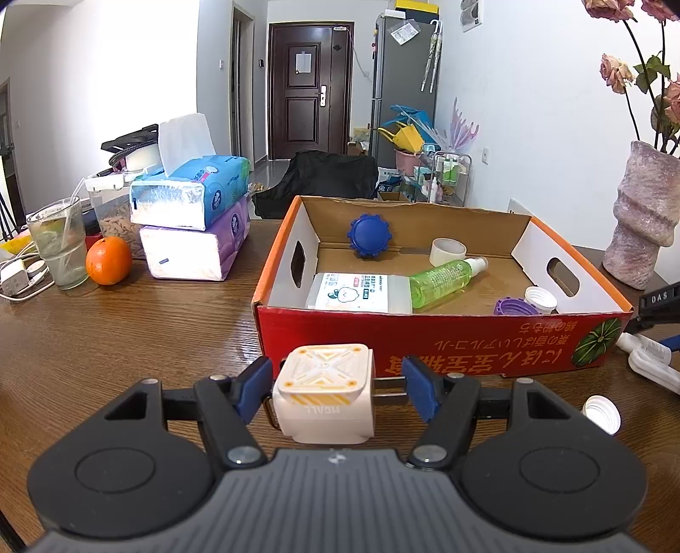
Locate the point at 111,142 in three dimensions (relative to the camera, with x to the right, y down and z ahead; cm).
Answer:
(-30.7, -19.0, 31.6)

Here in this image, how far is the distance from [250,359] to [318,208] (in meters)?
0.21

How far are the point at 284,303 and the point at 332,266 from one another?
0.489ft

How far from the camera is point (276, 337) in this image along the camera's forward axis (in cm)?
20.2

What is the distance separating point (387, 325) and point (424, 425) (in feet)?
0.26

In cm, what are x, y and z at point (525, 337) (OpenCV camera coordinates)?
(13.8, 4.0, 20.3)

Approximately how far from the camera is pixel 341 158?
5.081 feet

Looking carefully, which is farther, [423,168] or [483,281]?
[423,168]

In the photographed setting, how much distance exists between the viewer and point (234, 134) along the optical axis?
10.246ft

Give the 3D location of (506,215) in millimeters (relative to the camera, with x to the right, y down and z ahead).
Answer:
(229, -93, 384)

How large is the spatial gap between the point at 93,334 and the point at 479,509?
1.134 ft

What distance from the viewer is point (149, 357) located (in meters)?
0.24

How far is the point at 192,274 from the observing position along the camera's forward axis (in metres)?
0.33

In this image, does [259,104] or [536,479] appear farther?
[259,104]

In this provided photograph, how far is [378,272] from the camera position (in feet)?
1.21

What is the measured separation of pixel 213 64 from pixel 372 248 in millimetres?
2869

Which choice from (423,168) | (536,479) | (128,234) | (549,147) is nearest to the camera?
(536,479)

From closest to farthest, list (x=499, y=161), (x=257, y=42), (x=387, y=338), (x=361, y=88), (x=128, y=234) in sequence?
(x=387, y=338)
(x=128, y=234)
(x=499, y=161)
(x=257, y=42)
(x=361, y=88)

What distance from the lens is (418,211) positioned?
0.39 m

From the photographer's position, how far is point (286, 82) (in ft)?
12.36

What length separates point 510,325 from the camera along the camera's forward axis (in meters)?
0.20

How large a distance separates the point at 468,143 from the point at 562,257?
1778 mm

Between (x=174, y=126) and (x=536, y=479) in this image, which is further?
(x=174, y=126)
